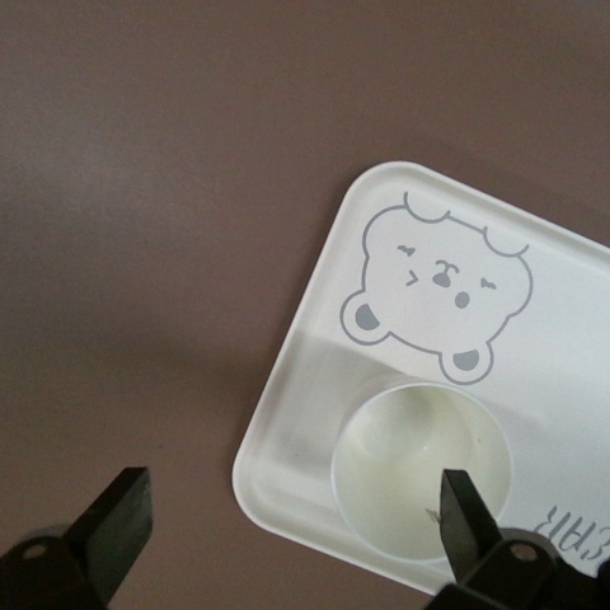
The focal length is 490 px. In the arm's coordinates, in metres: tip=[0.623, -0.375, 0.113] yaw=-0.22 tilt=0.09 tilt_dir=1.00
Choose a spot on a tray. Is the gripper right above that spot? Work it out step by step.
Tray: pixel (595, 355)
Spot straight below the gripper: (303, 417)
Gap right in the image ≈ 0.171 m
Gap up in the image ≈ 0.032 m
Image right, in the arm's axes = (cos(yaw), sin(yaw)) = (cos(-0.22), sin(-0.22)) = (0.976, -0.218)
Image up, in the arm's axes = (-sin(yaw), cos(yaw)) = (0.218, 0.976)
Move = gap right × image right + gap up × image up = 0.171 × (0.976, -0.218) + 0.032 × (0.218, 0.976) = (0.174, -0.006) m
Goal = tip + move = (0.623, -0.375) + (0.174, -0.006) = (0.797, -0.381) m
Distance to move = √(0.174² + (-0.006)²) = 0.174 m
Lined up (within 0.02 m)? 0.174 ≥ 0.02, so no
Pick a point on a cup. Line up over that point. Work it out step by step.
Cup: pixel (420, 428)
Spot straight below the gripper: (303, 417)
Gap right in the image ≈ 0.067 m
Gap up in the image ≈ -0.008 m
Image right, in the arm's axes = (cos(yaw), sin(yaw)) = (cos(-0.22), sin(-0.22)) = (0.976, -0.218)
Image up, in the arm's axes = (-sin(yaw), cos(yaw)) = (0.218, 0.976)
Move = gap right × image right + gap up × image up = 0.067 × (0.976, -0.218) + (-0.008) × (0.218, 0.976) = (0.064, -0.022) m
Goal = tip + move = (0.623, -0.375) + (0.064, -0.022) = (0.687, -0.397) m
Distance to move = √(0.064² + (-0.022)²) = 0.068 m
Already lined up (within 0.02 m)? 0.068 ≥ 0.02, so no
